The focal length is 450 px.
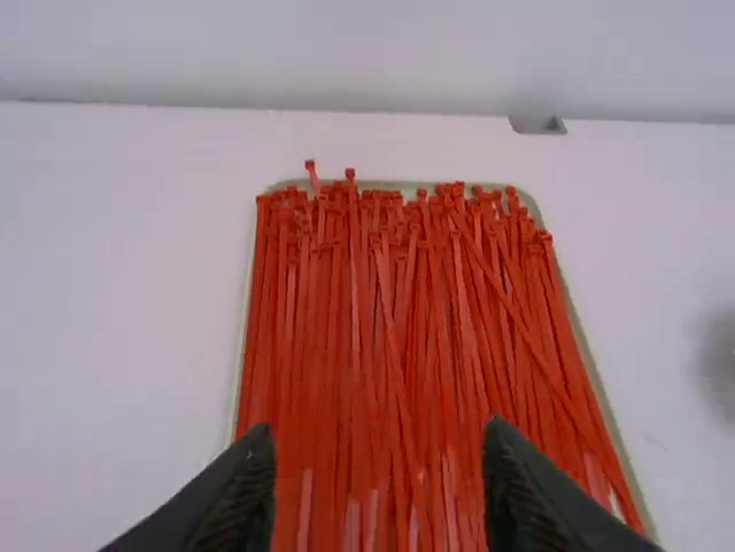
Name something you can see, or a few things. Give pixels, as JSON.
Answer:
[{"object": "ties", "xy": [402, 345]}]

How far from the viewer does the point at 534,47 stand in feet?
1.60

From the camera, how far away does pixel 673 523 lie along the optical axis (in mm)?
285

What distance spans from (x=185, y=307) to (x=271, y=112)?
0.26 metres

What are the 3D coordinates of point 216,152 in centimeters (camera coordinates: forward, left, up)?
(45.1, 16.3, 12.9)

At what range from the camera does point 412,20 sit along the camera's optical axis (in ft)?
1.50

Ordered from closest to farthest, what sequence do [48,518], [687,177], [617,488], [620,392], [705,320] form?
1. [48,518]
2. [617,488]
3. [620,392]
4. [705,320]
5. [687,177]

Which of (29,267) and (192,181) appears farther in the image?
(192,181)

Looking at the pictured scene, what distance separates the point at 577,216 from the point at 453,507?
30.3 centimetres

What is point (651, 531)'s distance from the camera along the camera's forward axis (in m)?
0.28

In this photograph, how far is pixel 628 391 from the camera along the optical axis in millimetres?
336

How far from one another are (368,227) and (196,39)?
27.4cm

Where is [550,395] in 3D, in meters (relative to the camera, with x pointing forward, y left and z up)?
(0.323, -0.125, -0.083)

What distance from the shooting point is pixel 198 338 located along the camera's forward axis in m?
0.33

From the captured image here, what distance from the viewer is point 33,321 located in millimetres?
327

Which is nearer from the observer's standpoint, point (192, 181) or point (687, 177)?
point (192, 181)

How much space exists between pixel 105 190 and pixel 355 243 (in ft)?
0.78

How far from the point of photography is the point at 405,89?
516mm
